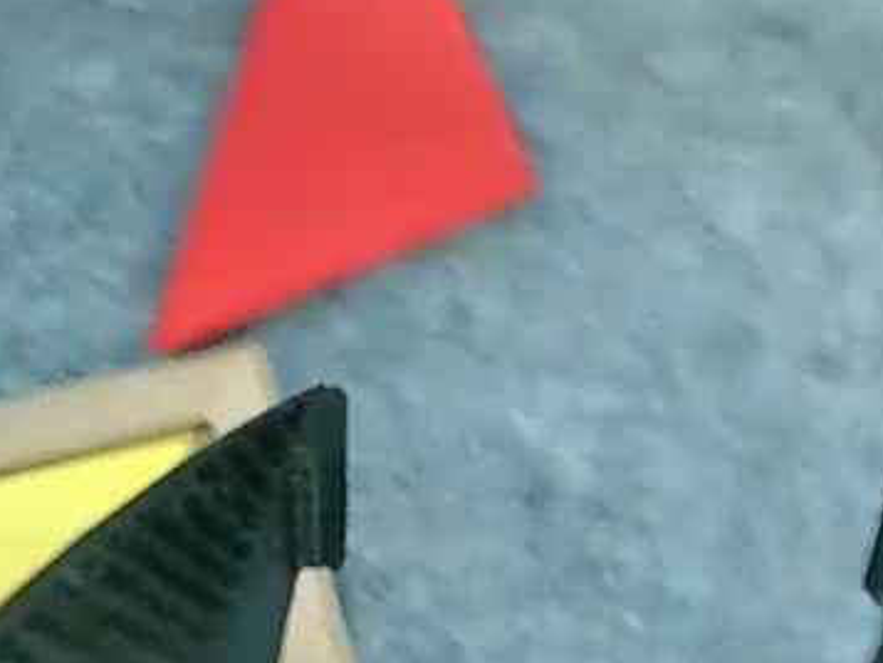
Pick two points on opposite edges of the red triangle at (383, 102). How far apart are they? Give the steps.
True span ≈ 4.8 cm
Edges: (239, 56), (524, 148)
Apparent span = sqrt((524 - 239)^2 + (148 - 56)^2) = 299 px
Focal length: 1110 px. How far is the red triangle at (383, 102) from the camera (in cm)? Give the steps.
Distance from the camera = focal length * true span / apparent span = 1110 * 4.8 / 299 = 17.8 cm
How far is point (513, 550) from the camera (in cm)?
18.2
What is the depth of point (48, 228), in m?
0.185
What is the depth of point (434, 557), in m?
0.184
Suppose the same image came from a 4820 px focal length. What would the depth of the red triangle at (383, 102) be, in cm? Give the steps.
Distance from the camera = focal length * true span / apparent span = 4820 * 4.8 / 299 = 77.4 cm
